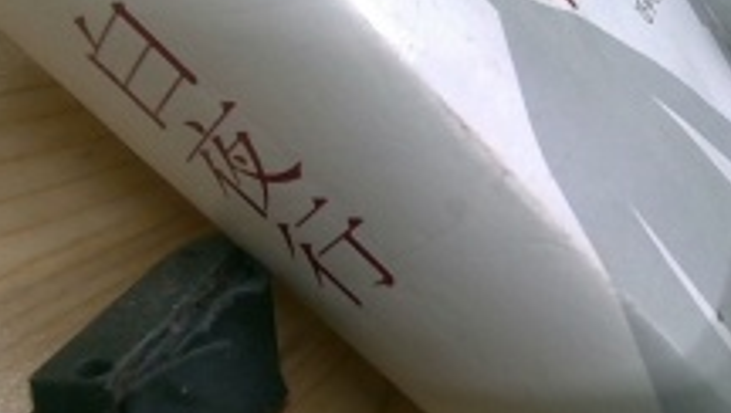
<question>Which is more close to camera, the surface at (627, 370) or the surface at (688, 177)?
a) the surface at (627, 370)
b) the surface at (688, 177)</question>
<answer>a</answer>
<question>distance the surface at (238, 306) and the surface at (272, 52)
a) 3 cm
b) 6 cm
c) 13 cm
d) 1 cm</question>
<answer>a</answer>
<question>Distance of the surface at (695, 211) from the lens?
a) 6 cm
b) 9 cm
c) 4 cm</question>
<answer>b</answer>
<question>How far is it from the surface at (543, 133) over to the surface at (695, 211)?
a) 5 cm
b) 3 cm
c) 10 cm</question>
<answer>b</answer>
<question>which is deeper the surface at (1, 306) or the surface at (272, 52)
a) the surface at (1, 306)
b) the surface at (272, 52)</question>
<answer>a</answer>
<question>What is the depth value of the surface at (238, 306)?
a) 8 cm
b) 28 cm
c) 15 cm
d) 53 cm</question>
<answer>a</answer>
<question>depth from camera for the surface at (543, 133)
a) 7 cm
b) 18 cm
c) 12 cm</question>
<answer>a</answer>
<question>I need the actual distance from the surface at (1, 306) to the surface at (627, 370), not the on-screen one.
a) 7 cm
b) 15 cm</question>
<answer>a</answer>
